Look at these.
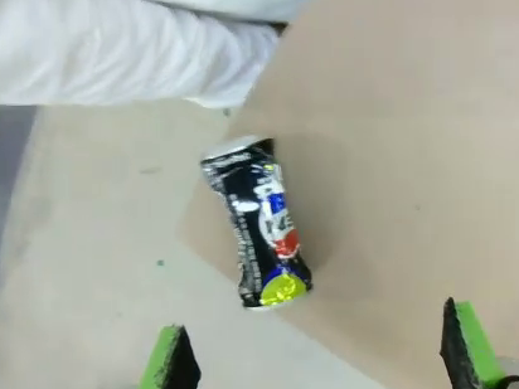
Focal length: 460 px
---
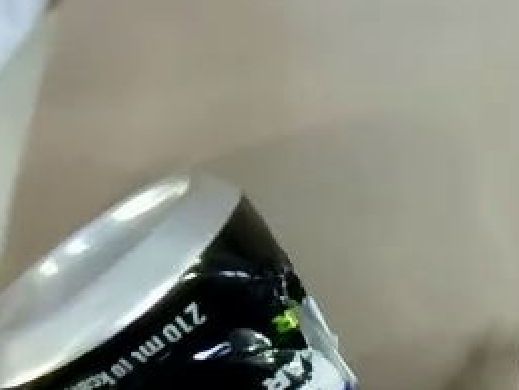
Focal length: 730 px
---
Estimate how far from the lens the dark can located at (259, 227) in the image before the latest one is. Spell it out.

twenty-nine centimetres

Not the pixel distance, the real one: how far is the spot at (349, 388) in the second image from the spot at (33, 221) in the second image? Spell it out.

seven centimetres

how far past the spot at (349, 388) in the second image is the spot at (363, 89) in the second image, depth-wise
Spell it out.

two centimetres

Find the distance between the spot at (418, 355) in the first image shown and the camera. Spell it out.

thirty-one centimetres

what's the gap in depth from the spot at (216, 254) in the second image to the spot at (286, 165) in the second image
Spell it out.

four centimetres

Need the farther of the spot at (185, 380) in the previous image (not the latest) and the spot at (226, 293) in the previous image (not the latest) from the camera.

the spot at (226, 293) in the previous image (not the latest)

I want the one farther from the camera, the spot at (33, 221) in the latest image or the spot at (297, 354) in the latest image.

the spot at (33, 221) in the latest image

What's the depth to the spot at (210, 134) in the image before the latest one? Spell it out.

one hundred thirty-four centimetres

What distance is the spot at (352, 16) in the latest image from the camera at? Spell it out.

thirteen centimetres

